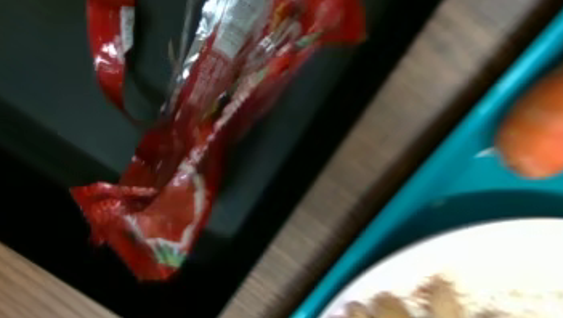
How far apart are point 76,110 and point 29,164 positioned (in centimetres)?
3.6

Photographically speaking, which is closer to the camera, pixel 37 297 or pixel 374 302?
pixel 374 302

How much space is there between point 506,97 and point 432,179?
0.04m

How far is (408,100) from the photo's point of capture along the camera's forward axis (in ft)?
0.64

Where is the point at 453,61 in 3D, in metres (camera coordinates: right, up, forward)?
(0.061, 0.035, 0.190)

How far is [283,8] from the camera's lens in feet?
0.54

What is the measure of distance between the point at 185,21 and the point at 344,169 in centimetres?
8.4

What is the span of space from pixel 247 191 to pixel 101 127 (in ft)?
0.22

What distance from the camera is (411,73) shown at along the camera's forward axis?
7.60 inches

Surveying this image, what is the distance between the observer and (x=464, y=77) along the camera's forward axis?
0.626 feet

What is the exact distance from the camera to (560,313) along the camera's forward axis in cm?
19.7

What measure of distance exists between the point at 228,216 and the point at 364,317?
6.9 cm

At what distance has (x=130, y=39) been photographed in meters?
0.20

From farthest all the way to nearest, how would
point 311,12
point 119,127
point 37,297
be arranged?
point 37,297
point 119,127
point 311,12

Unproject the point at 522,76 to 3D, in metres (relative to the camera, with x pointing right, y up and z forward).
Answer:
(0.078, 0.027, 0.172)

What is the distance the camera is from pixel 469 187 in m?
0.20

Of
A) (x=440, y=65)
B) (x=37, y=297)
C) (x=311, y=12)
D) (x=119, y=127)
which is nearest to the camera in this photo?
(x=311, y=12)

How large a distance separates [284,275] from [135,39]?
116 mm

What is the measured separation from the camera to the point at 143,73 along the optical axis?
20.5cm

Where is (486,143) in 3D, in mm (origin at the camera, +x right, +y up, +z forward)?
(74, 5, 191)

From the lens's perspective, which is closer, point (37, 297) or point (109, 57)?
point (109, 57)

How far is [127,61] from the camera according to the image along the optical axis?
0.20m

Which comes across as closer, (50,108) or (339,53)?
(339,53)
